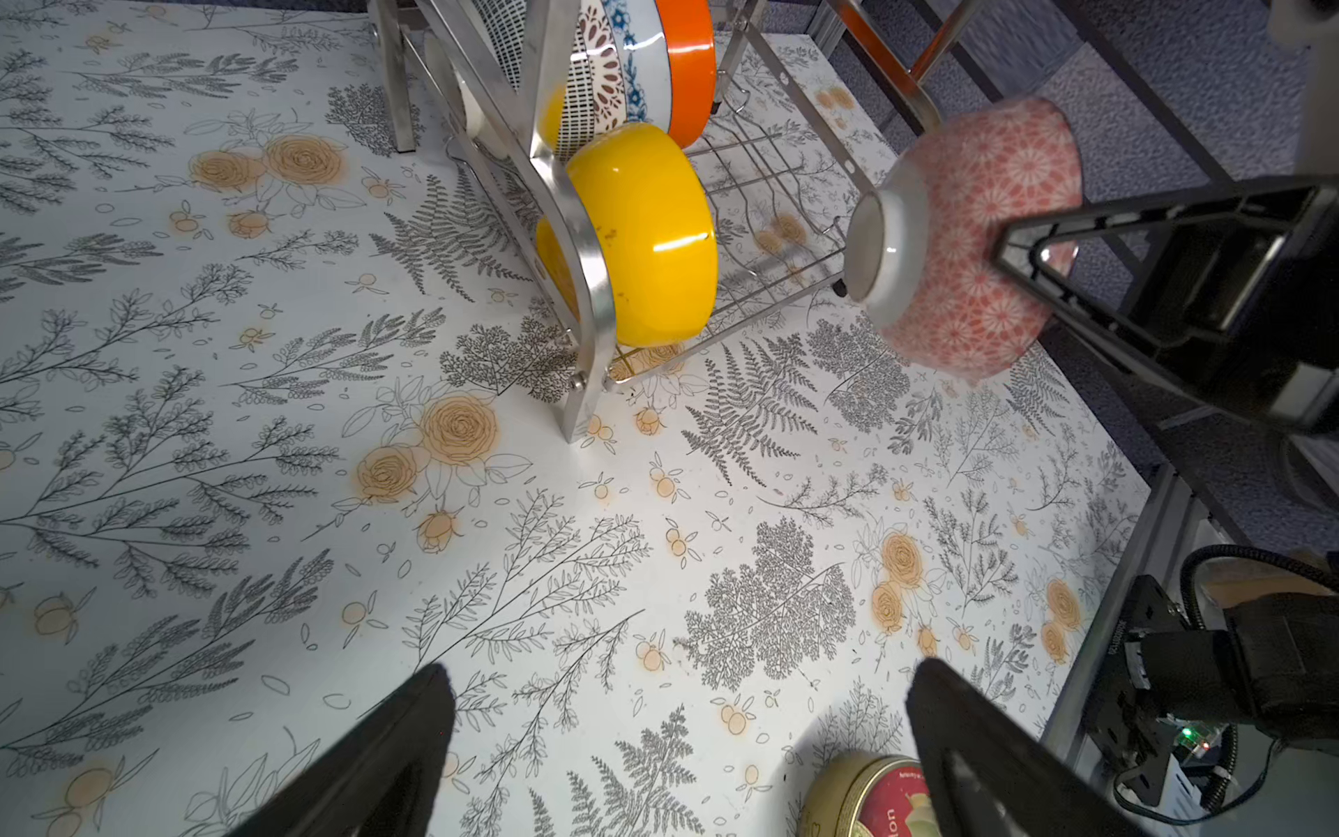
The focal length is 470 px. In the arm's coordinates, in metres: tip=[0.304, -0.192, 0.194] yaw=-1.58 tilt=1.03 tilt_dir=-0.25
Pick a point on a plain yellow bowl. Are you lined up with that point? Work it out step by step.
Plain yellow bowl: at (643, 231)
Spot straight below the gripper: (547, 692)
Gap right in the picture ~ 0.001 m
Gap up in the picture ~ 0.171 m
Picture right, in the arm's axes = (cos(yaw), sin(yaw)) = (cos(-1.58), sin(-1.58)) = (-0.009, -1.000)
Picture up, in the arm's axes = (-sin(yaw), cos(yaw)) = (1.000, -0.009)
Move = gap right * picture right + gap up * picture up = 0.001 * (-0.009, -1.000) + 0.171 * (1.000, -0.009) = (0.171, -0.003) m
Goal = tip + move = (0.304, -0.192) + (0.171, -0.003) = (0.475, -0.195) m
Length of the move = sqrt(0.171**2 + (-0.003)**2) = 0.171 m
Lined up (within 0.02 m)? 0.171 >= 0.02, so no
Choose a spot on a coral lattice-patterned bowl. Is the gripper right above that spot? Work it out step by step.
Coral lattice-patterned bowl: at (971, 238)
Spot straight below the gripper: (547, 692)
Gap right in the picture ~ 0.110 m
Gap up in the picture ~ 0.139 m
Picture right, in the arm's axes = (cos(yaw), sin(yaw)) = (cos(-1.58), sin(-1.58)) = (-0.009, -1.000)
Picture up, in the arm's axes = (-sin(yaw), cos(yaw)) = (1.000, -0.009)
Move = gap right * picture right + gap up * picture up = 0.110 * (-0.009, -1.000) + 0.139 * (1.000, -0.009) = (0.138, -0.111) m
Goal = tip + move = (0.304, -0.192) + (0.138, -0.111) = (0.442, -0.303) m
Length of the move = sqrt(0.138**2 + (-0.111)**2) = 0.177 m
Lined up (within 0.02 m)? 0.177 >= 0.02, so no
